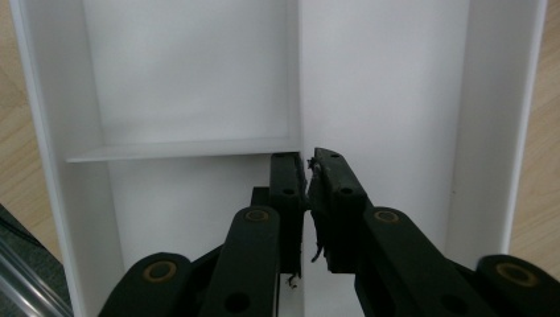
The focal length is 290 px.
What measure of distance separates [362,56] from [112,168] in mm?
111

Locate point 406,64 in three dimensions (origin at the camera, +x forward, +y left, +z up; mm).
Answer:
(117, -51, 39)

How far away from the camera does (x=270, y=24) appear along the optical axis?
10.8 centimetres

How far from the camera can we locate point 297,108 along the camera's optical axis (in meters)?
0.11

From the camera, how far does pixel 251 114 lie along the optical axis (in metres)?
0.12

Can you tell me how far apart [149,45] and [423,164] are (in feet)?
0.40

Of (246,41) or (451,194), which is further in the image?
(451,194)

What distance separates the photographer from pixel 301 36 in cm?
10.9

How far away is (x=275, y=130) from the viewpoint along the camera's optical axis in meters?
0.12

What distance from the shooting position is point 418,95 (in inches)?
4.73

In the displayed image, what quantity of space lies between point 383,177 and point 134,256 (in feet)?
0.38

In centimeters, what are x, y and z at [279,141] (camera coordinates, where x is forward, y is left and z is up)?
(11.4, 0.0, 0.7)

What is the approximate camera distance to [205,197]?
12.4cm

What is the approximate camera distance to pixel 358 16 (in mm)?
110

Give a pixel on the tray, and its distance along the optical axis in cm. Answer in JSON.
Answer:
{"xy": [396, 99], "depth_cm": 12.0}

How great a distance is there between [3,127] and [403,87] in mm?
158

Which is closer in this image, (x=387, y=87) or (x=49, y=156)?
(x=49, y=156)
